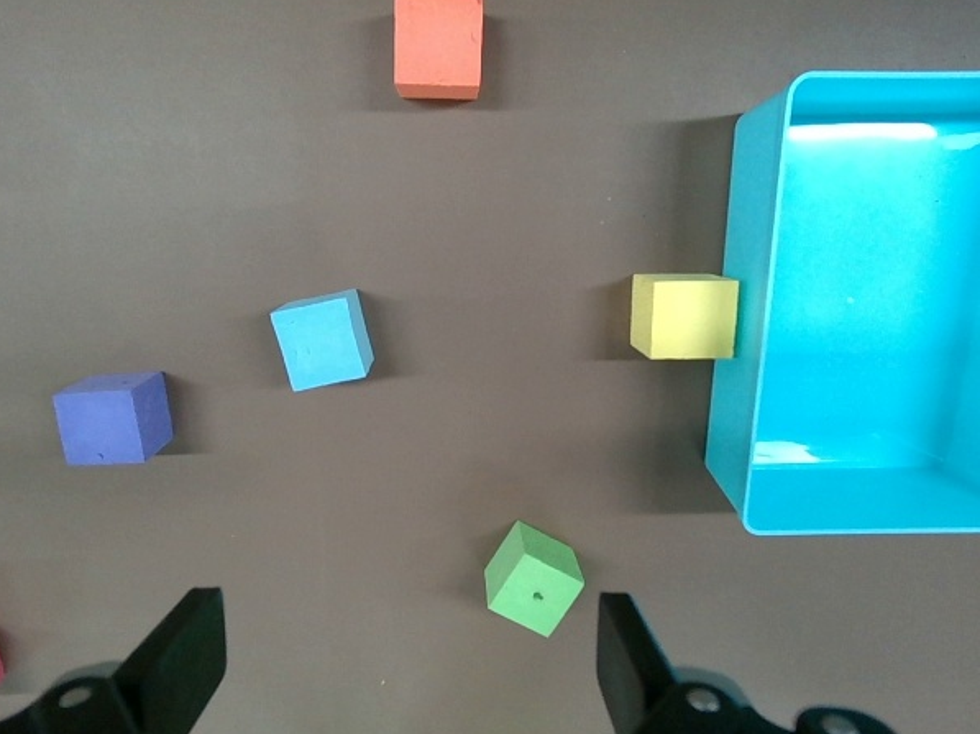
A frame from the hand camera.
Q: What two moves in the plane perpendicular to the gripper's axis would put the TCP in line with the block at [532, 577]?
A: right 7.6 cm; down 15.1 cm
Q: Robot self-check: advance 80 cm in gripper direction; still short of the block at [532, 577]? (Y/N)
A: N
